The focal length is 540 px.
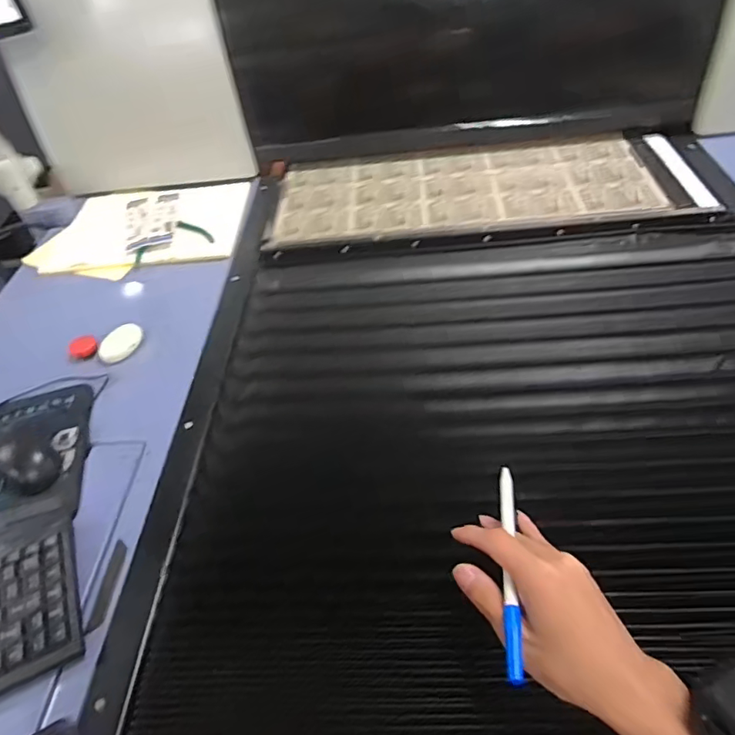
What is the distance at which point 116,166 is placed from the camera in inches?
36.88

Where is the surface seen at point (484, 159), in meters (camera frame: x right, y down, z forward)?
(0.214, -0.378, 0.980)

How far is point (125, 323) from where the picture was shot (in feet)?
2.60

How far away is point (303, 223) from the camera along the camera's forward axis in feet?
2.97

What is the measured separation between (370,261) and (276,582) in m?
0.48

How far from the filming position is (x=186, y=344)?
724mm

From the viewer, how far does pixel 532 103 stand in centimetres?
179.5

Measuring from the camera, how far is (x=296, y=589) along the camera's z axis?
1.618 ft

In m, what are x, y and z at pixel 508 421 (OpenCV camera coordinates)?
(0.151, 0.058, 0.577)

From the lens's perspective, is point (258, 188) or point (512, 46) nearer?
point (258, 188)

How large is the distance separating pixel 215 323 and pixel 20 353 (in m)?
0.29

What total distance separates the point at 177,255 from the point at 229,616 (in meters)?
0.57

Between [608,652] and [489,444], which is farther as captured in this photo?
[489,444]

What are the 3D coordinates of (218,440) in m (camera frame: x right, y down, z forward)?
(-0.169, 0.082, 0.610)

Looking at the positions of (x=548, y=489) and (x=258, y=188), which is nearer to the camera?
(x=548, y=489)

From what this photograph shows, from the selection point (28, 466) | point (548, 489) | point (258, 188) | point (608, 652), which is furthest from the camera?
point (258, 188)

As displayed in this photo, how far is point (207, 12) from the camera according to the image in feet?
2.83

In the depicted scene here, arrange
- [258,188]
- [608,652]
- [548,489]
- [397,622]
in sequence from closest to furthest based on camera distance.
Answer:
[608,652] → [397,622] → [548,489] → [258,188]

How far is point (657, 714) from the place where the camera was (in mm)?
321

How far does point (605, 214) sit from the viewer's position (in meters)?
0.82

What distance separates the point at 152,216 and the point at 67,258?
15.6cm

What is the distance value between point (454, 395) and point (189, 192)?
2.229 ft

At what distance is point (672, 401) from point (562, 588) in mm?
325
